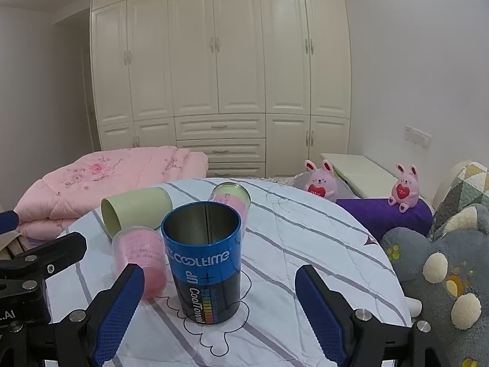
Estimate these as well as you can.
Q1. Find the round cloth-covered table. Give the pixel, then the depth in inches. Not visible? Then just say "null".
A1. <261, 358>, 6.9 inches

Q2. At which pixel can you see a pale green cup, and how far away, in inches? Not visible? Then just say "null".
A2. <135, 208>, 13.2 inches

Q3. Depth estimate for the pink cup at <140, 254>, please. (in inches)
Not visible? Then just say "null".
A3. 9.5

